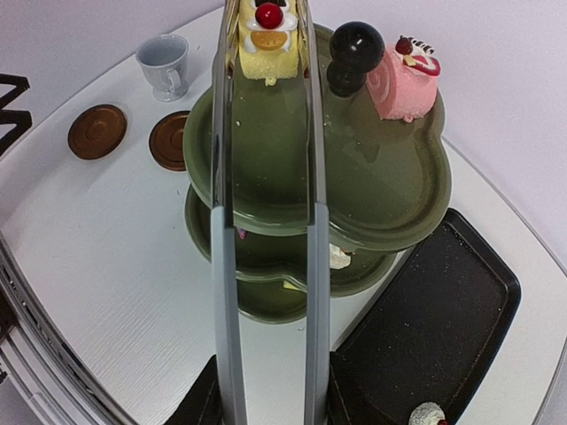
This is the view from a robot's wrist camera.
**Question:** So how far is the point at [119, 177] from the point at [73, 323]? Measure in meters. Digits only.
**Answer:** 0.230

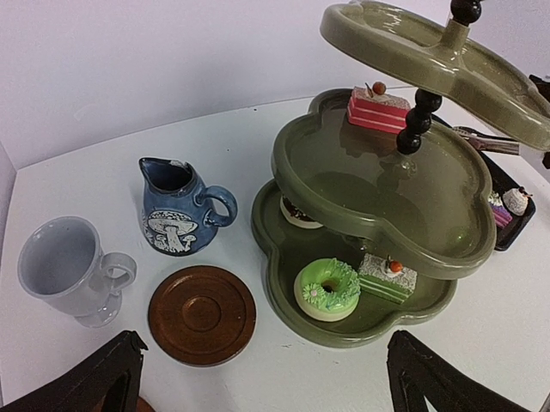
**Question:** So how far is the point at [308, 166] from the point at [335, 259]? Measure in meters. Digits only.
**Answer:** 0.117

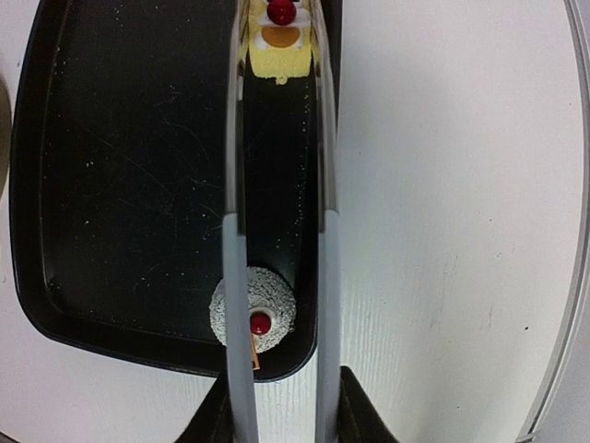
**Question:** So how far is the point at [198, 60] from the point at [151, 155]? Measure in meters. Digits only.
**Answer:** 0.072

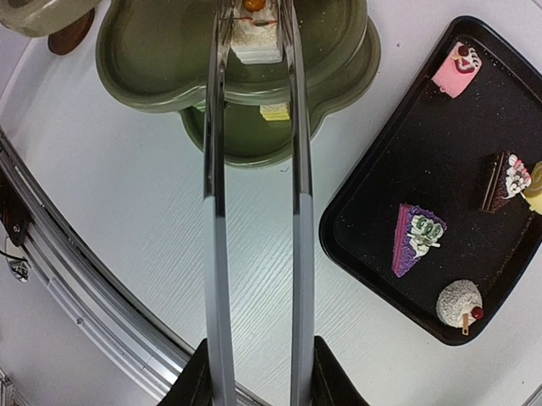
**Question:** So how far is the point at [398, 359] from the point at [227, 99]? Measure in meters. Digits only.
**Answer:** 0.335

